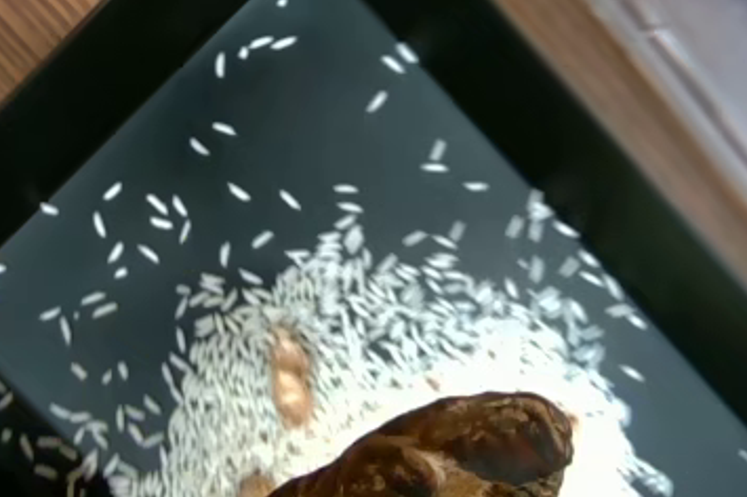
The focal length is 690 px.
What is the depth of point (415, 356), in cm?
19.5
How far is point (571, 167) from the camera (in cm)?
17.6
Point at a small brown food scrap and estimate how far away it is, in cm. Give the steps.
Location: (291, 394)
Endpoints: (286, 326), (295, 427)
Apparent span = sqrt((295 - 286)**2 + (427 - 326)**2) = 101 px
Actual span ~ 2.9 cm
Distance = focal length * actual span / apparent span = 690 * 2.9 / 101 = 19.8 cm
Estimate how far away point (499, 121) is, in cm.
18.4
